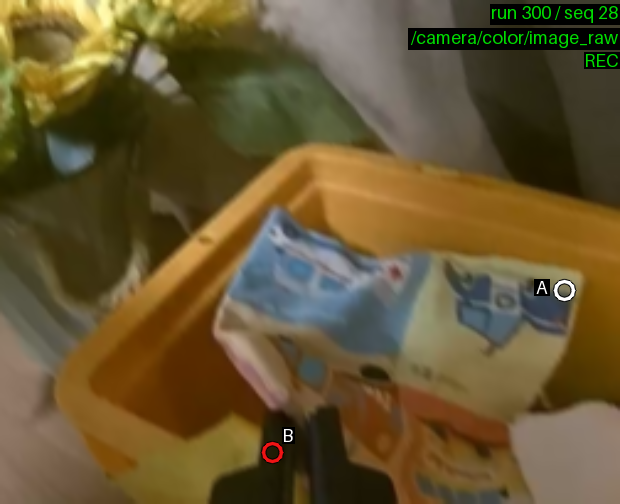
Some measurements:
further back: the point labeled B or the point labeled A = point labeled A
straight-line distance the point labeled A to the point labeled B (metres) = 0.18
